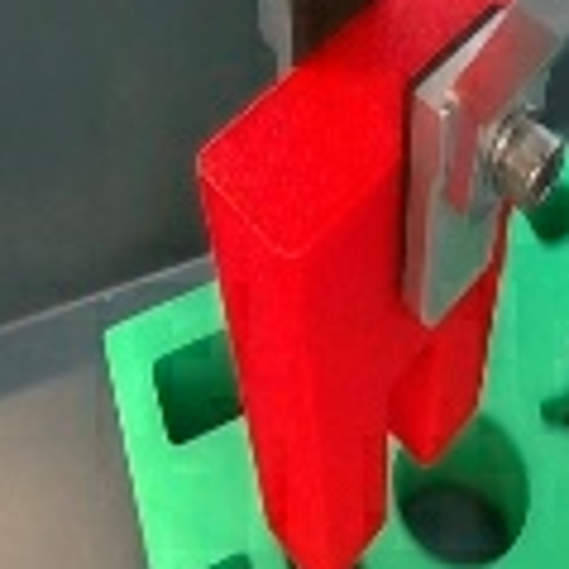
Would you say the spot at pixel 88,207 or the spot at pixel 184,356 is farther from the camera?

spot at pixel 88,207

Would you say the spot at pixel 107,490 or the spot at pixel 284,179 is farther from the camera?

spot at pixel 107,490

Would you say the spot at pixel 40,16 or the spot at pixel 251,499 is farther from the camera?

spot at pixel 40,16

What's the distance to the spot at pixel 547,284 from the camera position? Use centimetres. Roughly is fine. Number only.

32

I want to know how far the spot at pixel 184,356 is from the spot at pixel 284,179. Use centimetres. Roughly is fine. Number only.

21

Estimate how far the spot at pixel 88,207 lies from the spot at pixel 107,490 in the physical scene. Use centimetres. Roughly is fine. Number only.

11

